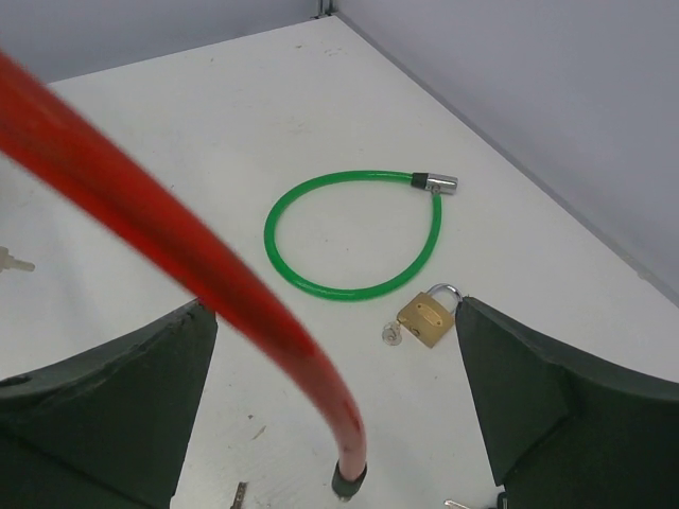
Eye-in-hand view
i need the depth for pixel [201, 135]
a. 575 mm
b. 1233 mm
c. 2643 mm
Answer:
a. 575 mm
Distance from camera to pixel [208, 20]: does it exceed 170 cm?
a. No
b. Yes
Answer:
a. No
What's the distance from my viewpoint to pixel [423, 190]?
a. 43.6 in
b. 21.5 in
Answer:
b. 21.5 in
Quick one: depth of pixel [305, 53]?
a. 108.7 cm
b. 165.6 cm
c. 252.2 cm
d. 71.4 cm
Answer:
d. 71.4 cm
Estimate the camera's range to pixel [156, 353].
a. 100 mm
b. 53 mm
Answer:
a. 100 mm
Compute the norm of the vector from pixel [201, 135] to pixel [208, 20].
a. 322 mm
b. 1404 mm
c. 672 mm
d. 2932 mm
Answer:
a. 322 mm
